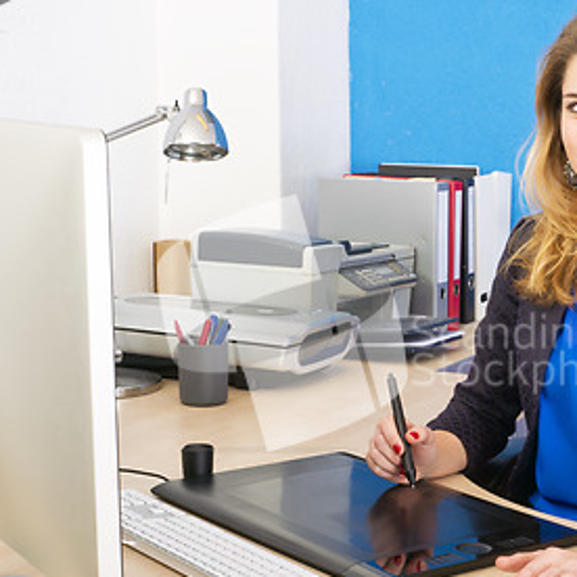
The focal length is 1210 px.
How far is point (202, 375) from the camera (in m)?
2.037
